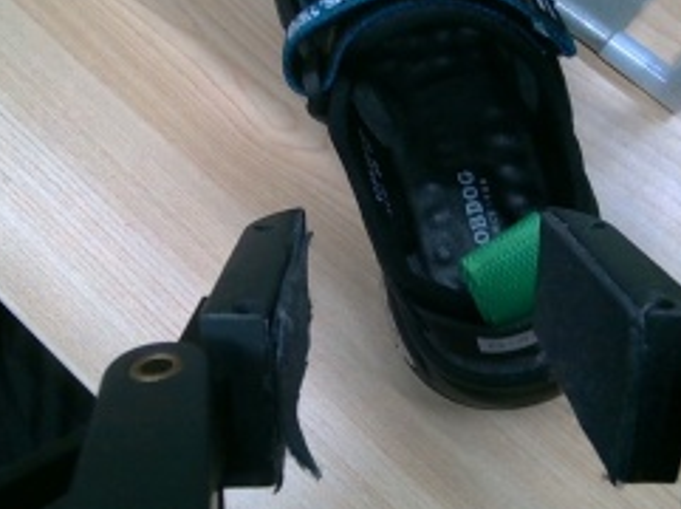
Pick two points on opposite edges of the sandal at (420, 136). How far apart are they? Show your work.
Real span ≈ 6.0 cm
Edge pixels: (344, 170), (562, 74)
Apparent span = √((562 − 344)² + (170 − 74)²) = 238 px
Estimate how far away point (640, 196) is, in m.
0.218
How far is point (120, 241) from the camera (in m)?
0.222
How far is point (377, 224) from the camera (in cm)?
15.6
